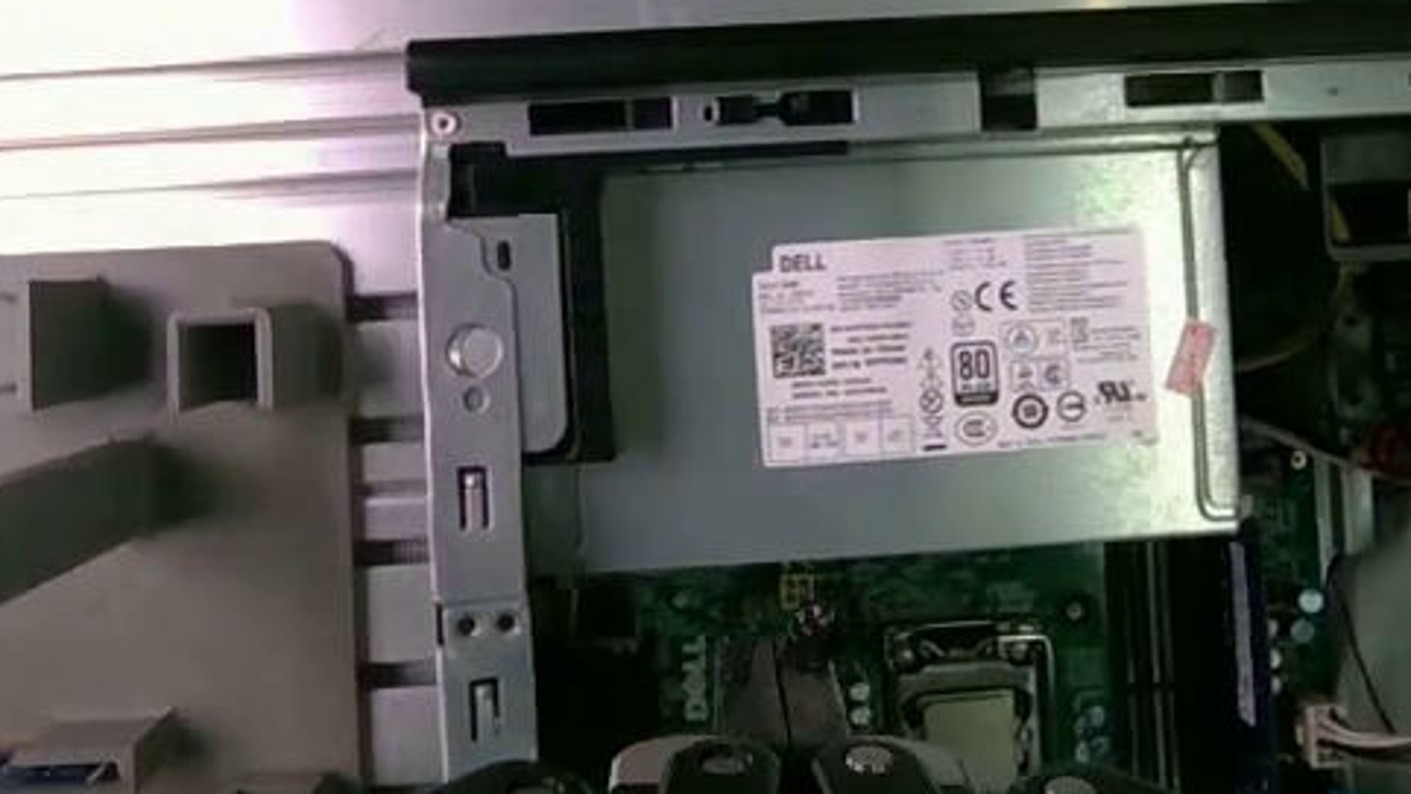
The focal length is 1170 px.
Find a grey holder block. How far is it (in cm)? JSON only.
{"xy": [259, 358], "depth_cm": 33.4}
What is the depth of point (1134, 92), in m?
0.217
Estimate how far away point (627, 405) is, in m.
0.222
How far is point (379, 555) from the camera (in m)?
0.377
